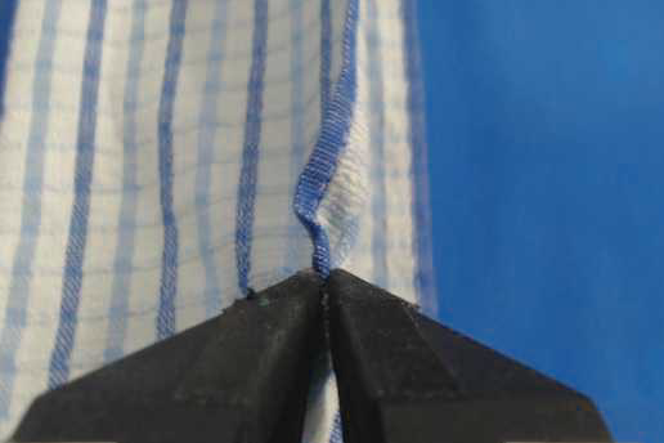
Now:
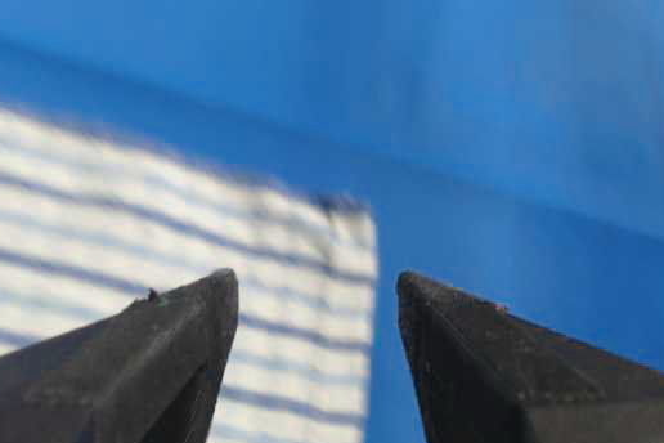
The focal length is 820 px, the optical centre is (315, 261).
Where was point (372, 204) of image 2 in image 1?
out of view
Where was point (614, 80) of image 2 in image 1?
out of view
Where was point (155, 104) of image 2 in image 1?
out of view
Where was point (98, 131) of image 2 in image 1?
out of view
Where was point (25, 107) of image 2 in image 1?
out of view
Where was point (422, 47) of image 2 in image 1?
out of view
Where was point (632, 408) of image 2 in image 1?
on the gripper
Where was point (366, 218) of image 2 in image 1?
out of view
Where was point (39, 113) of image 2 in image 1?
out of view
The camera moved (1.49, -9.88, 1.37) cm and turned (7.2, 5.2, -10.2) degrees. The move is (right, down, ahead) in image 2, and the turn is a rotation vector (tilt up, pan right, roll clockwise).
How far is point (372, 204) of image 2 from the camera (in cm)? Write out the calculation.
Match in image 1: out of view, so can't triangulate
Depth ≈ 33.4 cm
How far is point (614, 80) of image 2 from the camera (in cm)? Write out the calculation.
Match in image 1: out of view, so can't triangulate
Depth ≈ 42.0 cm
